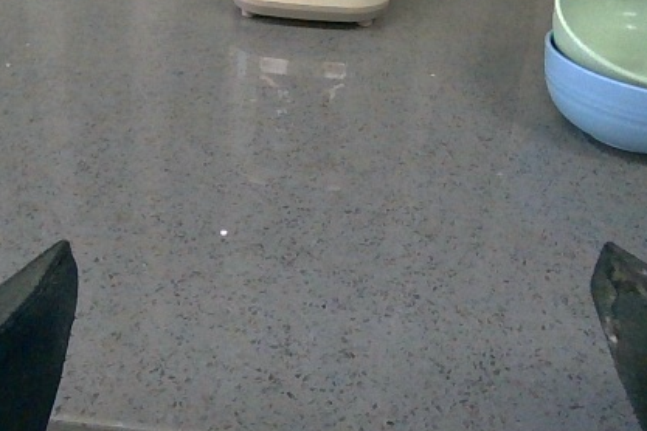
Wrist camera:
The axial distance from the jaws to the blue bowl at [629, 117] is 9.4 in.
In the gripper's forward direction, the gap from the tips to the green bowl at [635, 13] measures 13.7 in.
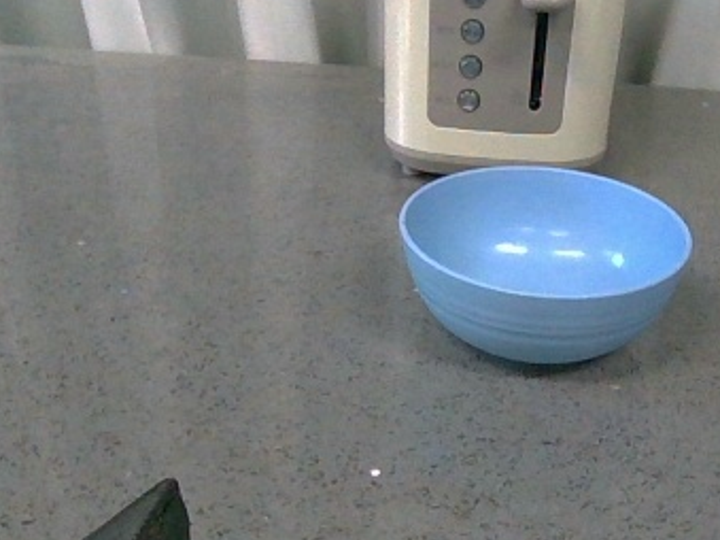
The axial distance from the jaws to the blue bowl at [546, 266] is 12.9 in.
